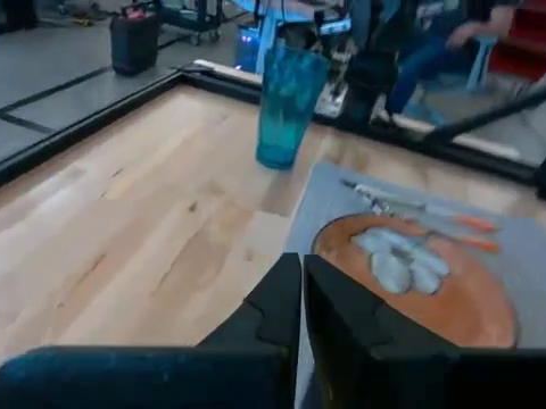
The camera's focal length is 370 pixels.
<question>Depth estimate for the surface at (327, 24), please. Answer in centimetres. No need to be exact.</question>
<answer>51 centimetres.</answer>
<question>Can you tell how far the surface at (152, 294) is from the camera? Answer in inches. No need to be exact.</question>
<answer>13 inches.</answer>
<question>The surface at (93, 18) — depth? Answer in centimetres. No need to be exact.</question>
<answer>435 centimetres.</answer>
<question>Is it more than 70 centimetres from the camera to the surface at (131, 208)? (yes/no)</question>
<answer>No.</answer>
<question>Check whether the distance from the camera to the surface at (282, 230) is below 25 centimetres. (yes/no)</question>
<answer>No.</answer>
